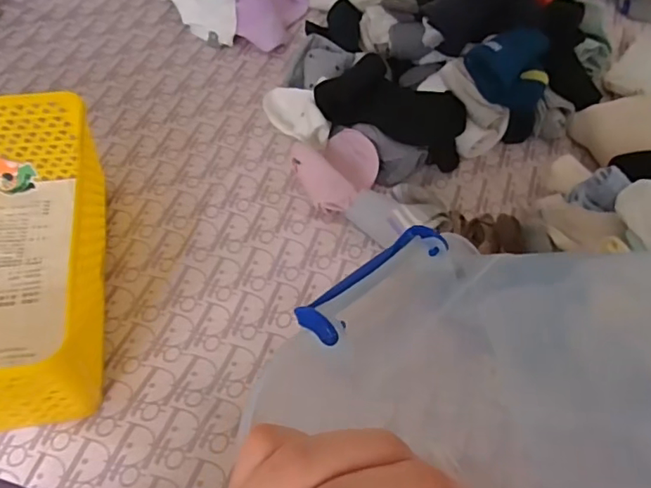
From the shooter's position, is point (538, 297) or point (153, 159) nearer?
point (538, 297)

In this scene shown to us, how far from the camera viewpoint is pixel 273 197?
0.582 metres

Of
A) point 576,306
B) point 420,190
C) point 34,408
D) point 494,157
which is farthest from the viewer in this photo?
point 494,157

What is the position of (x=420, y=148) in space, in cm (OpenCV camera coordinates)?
(10.2, -10.2, 58.4)

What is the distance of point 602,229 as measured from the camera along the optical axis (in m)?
0.479

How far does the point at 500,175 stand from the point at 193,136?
1.146 feet

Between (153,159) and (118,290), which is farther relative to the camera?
(153,159)

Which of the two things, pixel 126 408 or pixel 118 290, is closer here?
pixel 126 408

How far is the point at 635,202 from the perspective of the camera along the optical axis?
456 mm

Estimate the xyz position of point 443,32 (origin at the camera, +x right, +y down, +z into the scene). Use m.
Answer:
(0.129, -0.231, 0.597)

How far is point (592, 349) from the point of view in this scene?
0.441m

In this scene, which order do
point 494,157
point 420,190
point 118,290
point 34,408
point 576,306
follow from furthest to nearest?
point 494,157
point 420,190
point 118,290
point 576,306
point 34,408

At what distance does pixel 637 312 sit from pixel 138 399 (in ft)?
1.344

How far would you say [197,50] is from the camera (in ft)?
2.307

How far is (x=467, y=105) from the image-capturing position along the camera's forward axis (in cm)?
58.4

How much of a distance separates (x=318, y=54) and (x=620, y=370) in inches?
17.77

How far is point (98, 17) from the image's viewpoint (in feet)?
2.392

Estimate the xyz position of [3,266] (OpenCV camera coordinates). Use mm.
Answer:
(-300, 21, 510)

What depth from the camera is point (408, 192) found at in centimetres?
56.5

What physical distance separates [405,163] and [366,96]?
0.273 ft

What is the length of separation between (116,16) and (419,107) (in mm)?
438

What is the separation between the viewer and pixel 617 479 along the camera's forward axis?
42.5 centimetres

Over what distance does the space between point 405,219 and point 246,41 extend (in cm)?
35.2
